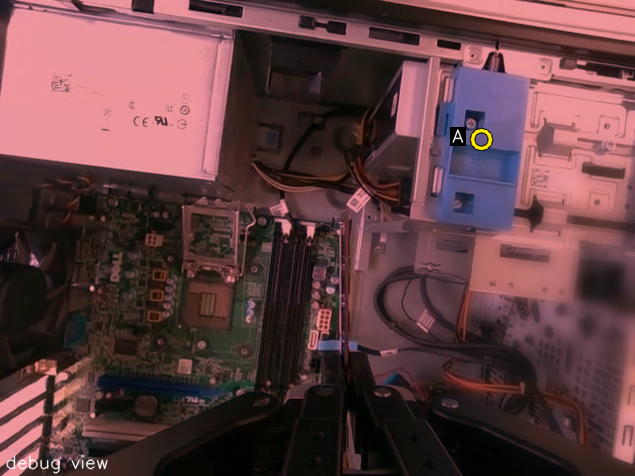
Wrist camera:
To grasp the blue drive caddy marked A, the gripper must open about 4.6 cm.
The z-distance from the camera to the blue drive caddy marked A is 20.3 cm.
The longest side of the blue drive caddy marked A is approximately 8.0 cm.
